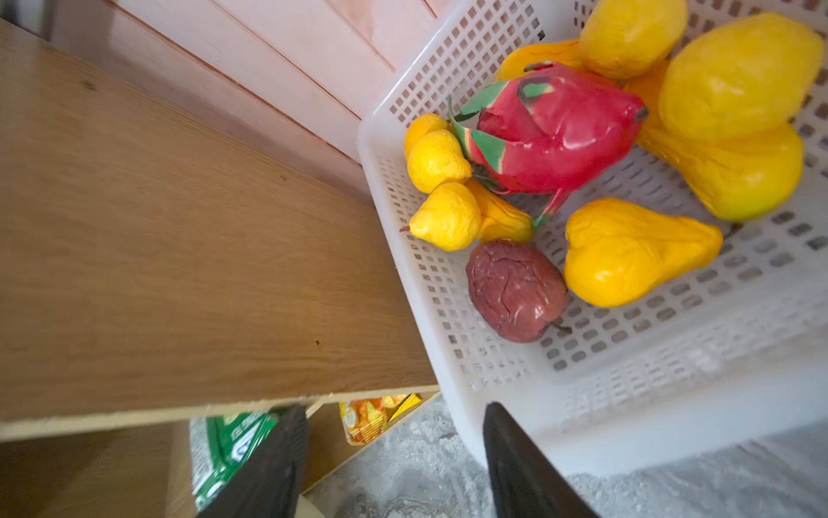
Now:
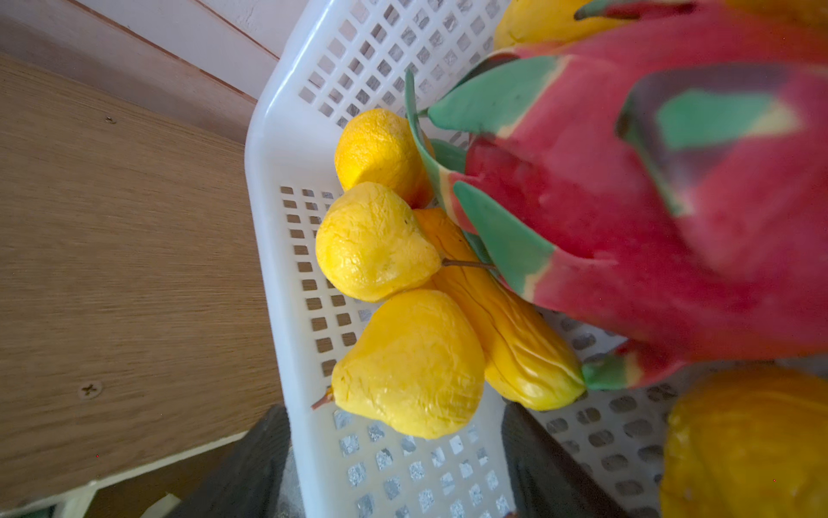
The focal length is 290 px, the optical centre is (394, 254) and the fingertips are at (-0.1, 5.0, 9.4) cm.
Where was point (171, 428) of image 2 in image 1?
[357, 375]
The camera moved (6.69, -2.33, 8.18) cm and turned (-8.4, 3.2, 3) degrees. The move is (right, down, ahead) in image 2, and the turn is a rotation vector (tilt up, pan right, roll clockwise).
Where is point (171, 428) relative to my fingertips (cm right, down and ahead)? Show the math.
In image 1: (357, 375)
Lens distortion: small
Corrected for the turn = (357, 375) rotated by (8.4, -3.2, -3) degrees = (348, 330)
Shift in x = 348 - 171 = 177 px
Pixels from centre = 348 - 394 = -46 px
Depth = (focal length * move right - pixels from centre * move ahead) / shift = (290 * 6.69 - (-46) * 8.18) / 177 = (1940.1 - (-376.28)) / 177 = 2316.38 / 177 = 13.1 cm
Right of the camera ~ -10.1 cm
Down from the camera ~ 7.4 cm
Offset = (right, down, depth) - fingertips = (-10.1, 7.4, 13.1) - (-0.1, 5.0, 9.4) = (-10.0, 2.4, 3.7) cm
If I closed now, would that point be between the fingertips? no
